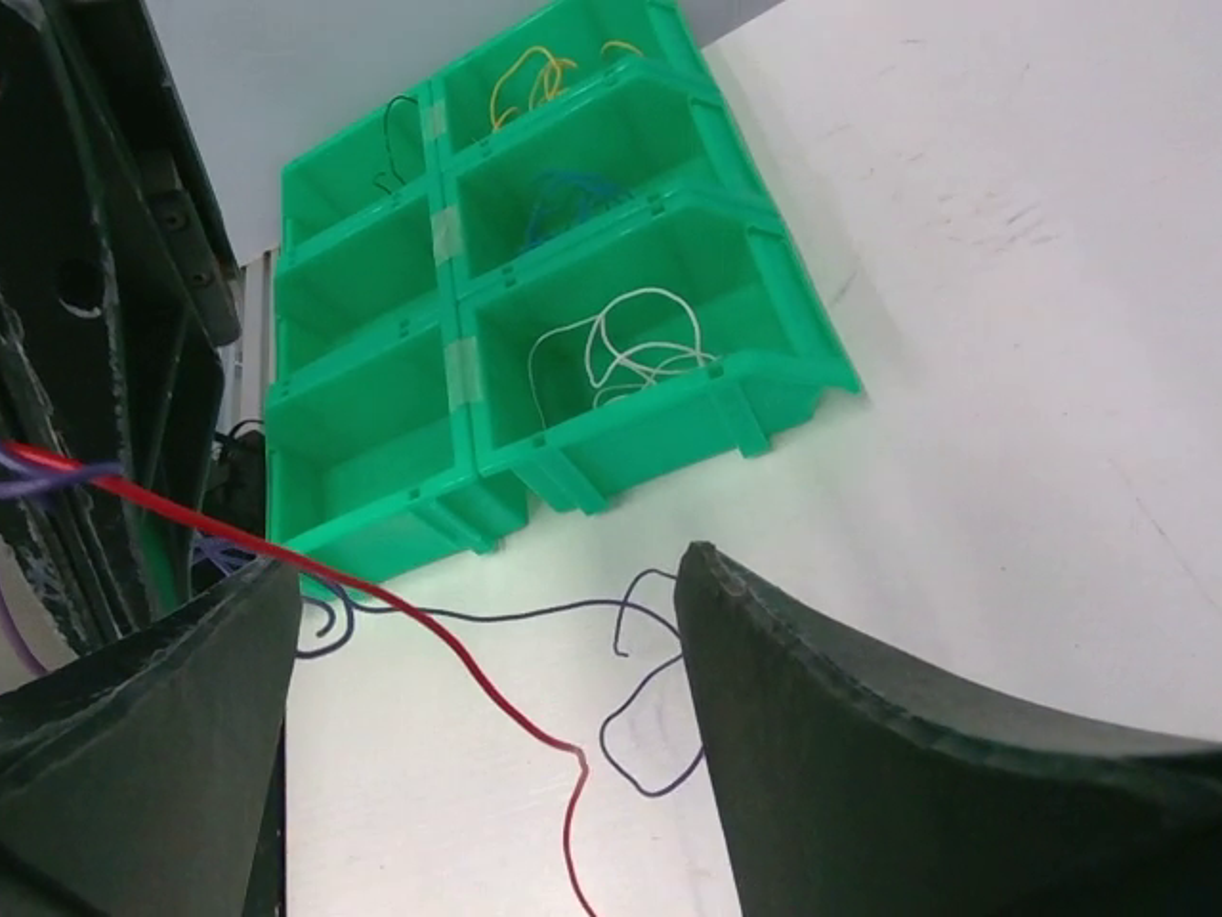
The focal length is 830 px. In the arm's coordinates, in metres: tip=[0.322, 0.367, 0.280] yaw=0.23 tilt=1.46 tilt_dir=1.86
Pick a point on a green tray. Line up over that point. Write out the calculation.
Green tray: pixel (699, 247)
Going straight down, the gripper lands at: (793, 803)
Gap right in the picture ≈ 0.014 m (measured parallel to the ground, though from here the point appears left of the landing spot)
Gap up in the picture ≈ 0.275 m
Picture right, in the arm's axes = (cos(yaw), sin(yaw)) = (cos(0.23), sin(0.23)) = (0.974, 0.228)
Picture up, in the arm's axes = (-sin(yaw), cos(yaw)) = (-0.228, 0.974)
Move = gap right × picture right + gap up × picture up = 0.014 × (0.974, 0.228) + 0.275 × (-0.228, 0.974) = (-0.049, 0.271) m
Goal = tip + move = (0.322, 0.367) + (-0.049, 0.271) = (0.273, 0.638) m
Distance to move = √((-0.049)² + 0.271²) = 0.275 m
Lined up before moving (within 0.02 m)? 0.275 ≥ 0.02, so no
